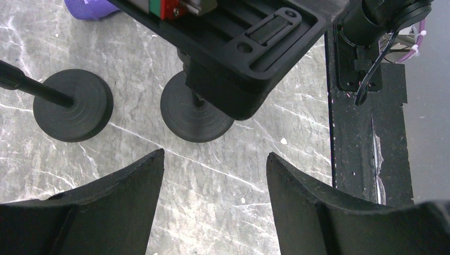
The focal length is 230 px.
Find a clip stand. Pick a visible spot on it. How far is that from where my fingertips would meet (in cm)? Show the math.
Where the fingertips would meet: at (215, 155), depth ≈ 14.9 cm
Clip stand: at (72, 105), depth ≈ 32.6 cm
Ahead = object depth − fingertip depth = 32.6 − 14.9 = 17.7 cm
Right of the fingertips ≈ -21.2 cm
Down from the fingertips ≈ -5.0 cm
Straight-line distance = √(ahead² + right² + down²) = √(17.7² + (-21.2)² + (-5.0)²) = 28.1 cm
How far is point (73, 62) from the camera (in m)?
0.355
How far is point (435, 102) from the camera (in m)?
0.363
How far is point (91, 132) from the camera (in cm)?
32.9
